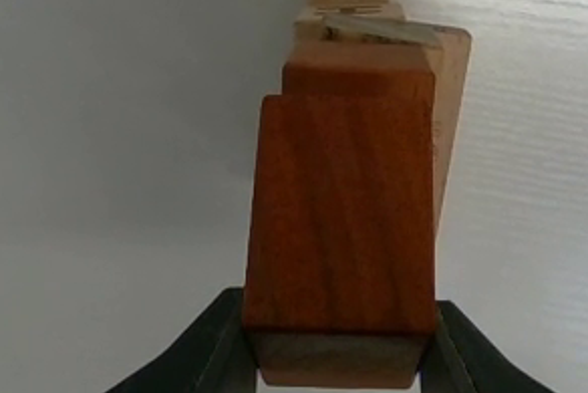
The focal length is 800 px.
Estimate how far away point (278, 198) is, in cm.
12.8
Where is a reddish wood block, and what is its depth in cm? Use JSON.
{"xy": [341, 311], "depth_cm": 12.1}
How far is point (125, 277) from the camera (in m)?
0.281
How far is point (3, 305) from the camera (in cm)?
28.6
